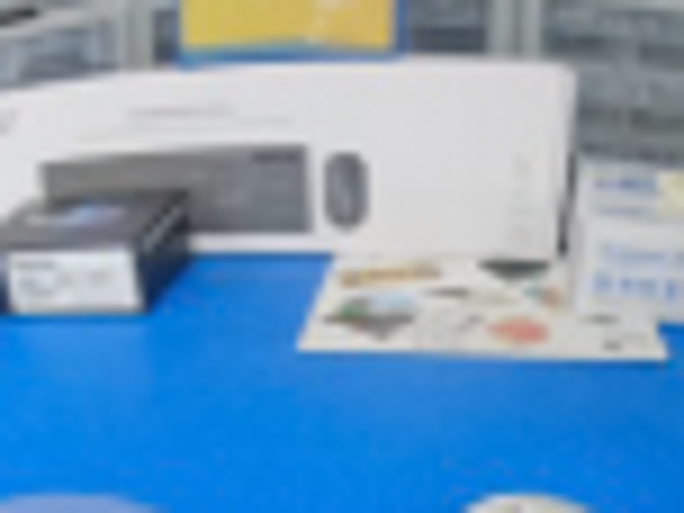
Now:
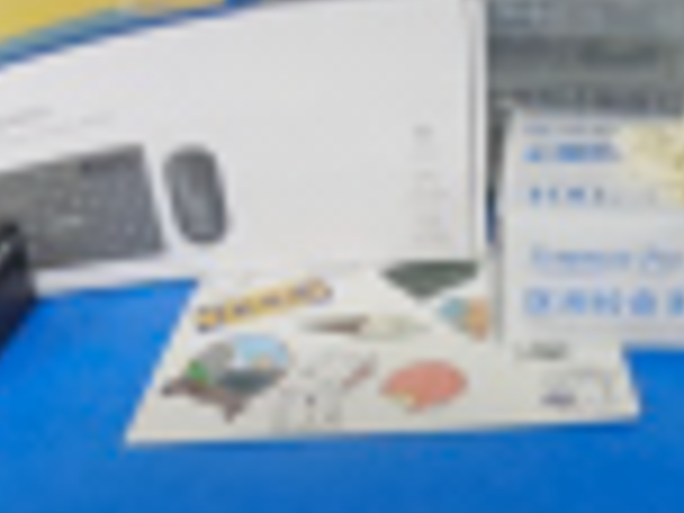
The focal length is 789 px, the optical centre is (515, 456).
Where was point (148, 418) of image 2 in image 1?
[315, 336]
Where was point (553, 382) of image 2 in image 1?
[608, 337]
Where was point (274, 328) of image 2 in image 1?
[402, 290]
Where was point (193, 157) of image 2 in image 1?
[347, 161]
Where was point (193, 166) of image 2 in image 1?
[346, 167]
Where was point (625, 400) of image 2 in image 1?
[657, 349]
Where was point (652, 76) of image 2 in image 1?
[682, 140]
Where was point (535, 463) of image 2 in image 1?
[598, 380]
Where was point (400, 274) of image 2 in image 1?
[492, 266]
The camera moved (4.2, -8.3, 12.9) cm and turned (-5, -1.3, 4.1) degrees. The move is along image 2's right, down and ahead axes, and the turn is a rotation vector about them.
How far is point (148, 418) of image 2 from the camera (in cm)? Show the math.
Match in image 1: (315, 336)
Lens distortion: too large to triangulate
Depth by eye ~ 30.5 cm
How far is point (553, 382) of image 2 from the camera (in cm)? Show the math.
Match in image 1: (608, 337)
Lens distortion: small
Without the rotation = (608, 337) rotated by (5, 1.3, -4.1) degrees = (617, 258)
Parallax in y = 258 - 382 = -124 px
Pixels from centre = 258 - 456 = -198 px
Depth = (focal length * move down - pixels from centre * move ahead) / parallax = (789 * (-8.3) - (-198) * 12.9) / (-124) = (-6548.7 - (-2554.2)) / (-124) = -3994.5 / (-124) = 32.2 cm
